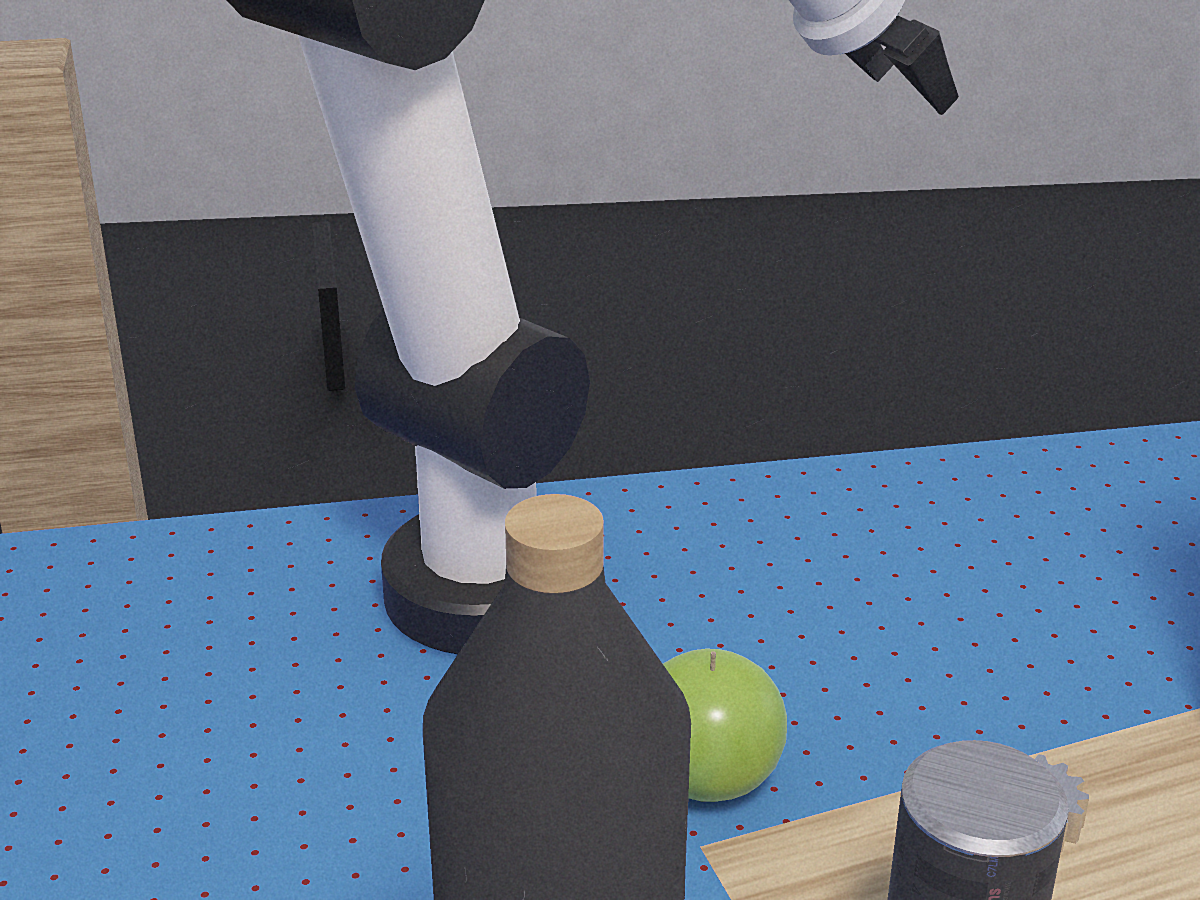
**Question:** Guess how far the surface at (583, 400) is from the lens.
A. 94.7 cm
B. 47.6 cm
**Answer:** A.

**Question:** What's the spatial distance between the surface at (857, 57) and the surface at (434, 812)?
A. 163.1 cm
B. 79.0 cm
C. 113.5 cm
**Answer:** B.

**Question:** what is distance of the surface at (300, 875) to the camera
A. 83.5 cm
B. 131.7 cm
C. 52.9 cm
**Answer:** A.

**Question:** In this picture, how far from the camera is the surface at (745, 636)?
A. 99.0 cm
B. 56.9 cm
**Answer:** A.

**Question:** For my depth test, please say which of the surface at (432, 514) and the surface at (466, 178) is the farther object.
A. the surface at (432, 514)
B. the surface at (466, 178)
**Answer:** A.

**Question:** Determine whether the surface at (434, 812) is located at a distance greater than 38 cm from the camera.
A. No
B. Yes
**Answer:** B.

